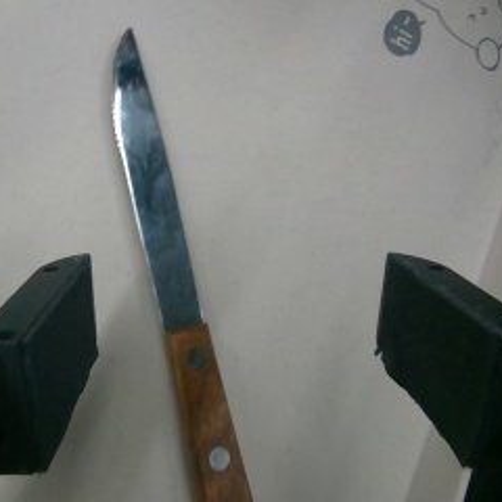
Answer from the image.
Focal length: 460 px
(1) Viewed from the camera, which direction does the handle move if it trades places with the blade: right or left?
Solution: Left.
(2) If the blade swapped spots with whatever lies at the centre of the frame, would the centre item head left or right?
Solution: Left.
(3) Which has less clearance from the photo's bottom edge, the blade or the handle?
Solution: The handle.
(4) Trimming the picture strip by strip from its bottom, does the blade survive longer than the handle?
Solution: Yes.
